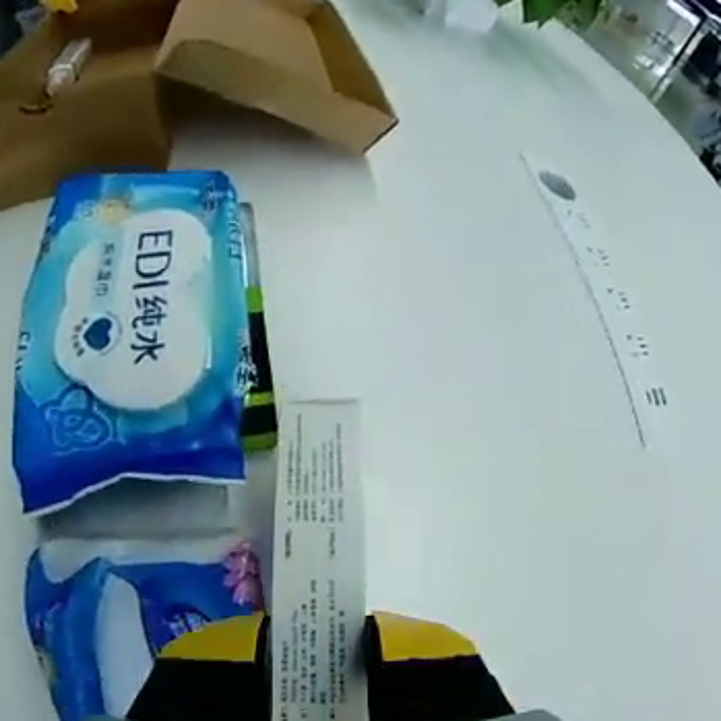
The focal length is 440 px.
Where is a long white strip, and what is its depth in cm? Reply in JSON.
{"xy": [321, 682], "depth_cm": 9.6}
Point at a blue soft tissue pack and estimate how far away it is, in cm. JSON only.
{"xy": [108, 604], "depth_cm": 12.5}
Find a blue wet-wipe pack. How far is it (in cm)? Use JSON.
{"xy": [133, 352], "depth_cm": 17.2}
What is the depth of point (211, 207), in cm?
20.2
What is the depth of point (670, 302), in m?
0.293
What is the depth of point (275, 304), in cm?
23.1
